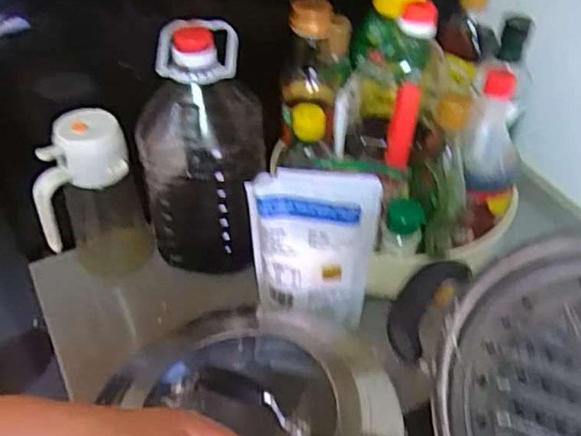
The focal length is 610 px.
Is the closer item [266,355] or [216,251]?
[266,355]

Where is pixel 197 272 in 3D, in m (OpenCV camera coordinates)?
(-0.105, 0.062, 0.723)

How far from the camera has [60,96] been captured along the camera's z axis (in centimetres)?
66.9

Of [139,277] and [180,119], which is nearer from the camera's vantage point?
[180,119]

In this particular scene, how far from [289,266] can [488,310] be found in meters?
0.235

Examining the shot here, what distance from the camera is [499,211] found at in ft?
1.991

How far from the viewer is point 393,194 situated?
0.606 meters

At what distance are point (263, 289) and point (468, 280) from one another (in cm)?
27.0

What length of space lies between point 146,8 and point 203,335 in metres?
0.844

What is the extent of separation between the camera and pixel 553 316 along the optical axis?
385 mm

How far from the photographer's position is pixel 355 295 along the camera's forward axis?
0.600 meters

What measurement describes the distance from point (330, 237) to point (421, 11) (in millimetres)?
225

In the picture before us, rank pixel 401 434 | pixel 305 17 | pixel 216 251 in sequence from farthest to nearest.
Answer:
pixel 216 251 → pixel 305 17 → pixel 401 434

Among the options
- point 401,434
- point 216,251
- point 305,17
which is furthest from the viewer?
point 216,251

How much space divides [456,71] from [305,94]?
17.3 cm

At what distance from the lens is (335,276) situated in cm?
58.4

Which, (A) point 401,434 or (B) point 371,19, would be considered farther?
(B) point 371,19

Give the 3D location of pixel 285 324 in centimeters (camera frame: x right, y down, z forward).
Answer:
(-0.3, 9.4, 55.5)

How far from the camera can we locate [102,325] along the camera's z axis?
0.749m

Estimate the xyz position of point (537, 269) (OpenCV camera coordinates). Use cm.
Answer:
(17.1, 3.6, 40.9)

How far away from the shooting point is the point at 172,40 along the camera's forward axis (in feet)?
1.927

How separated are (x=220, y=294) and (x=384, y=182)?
0.245 meters

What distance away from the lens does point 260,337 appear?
548mm
